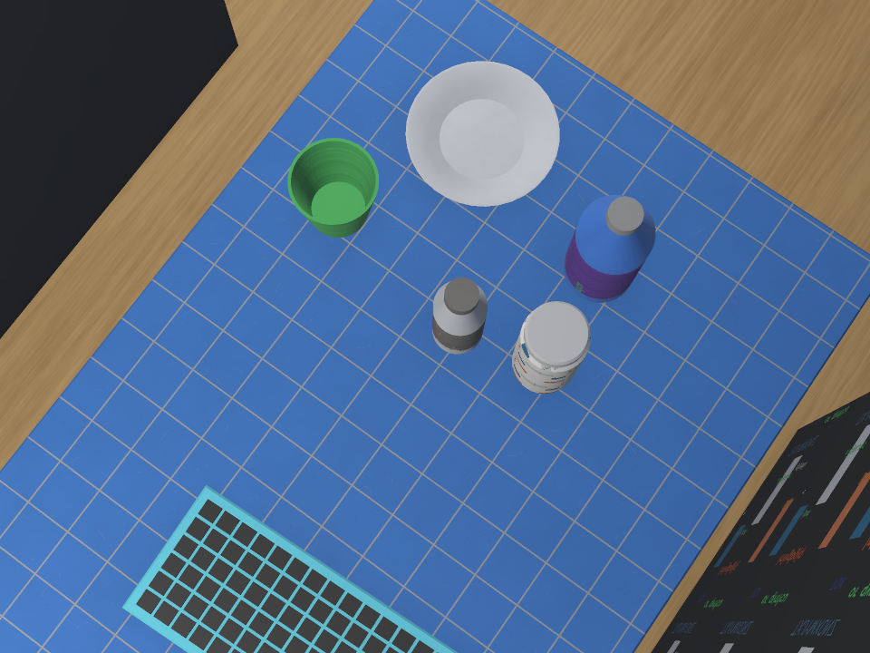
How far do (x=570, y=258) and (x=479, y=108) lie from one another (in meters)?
0.192

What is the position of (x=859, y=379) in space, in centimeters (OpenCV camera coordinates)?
(62.1, 7.7, 193.4)

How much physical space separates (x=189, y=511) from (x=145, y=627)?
0.109 metres

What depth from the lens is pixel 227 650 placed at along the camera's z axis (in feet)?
3.824

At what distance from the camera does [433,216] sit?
4.180 ft

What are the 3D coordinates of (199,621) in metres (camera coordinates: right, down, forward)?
(-0.209, 0.262, 1.174)

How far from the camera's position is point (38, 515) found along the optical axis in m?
1.207

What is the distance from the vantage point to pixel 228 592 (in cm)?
117.7

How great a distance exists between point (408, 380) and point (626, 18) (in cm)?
102.6

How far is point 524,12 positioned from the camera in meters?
2.057

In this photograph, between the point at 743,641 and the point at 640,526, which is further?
the point at 743,641

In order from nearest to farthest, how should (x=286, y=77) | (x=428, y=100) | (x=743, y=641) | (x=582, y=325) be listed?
(x=582, y=325) → (x=428, y=100) → (x=743, y=641) → (x=286, y=77)

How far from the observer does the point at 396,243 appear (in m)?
1.268

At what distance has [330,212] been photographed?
1.270 meters

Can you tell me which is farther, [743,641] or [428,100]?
[743,641]

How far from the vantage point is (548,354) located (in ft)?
3.640

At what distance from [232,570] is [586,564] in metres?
0.320
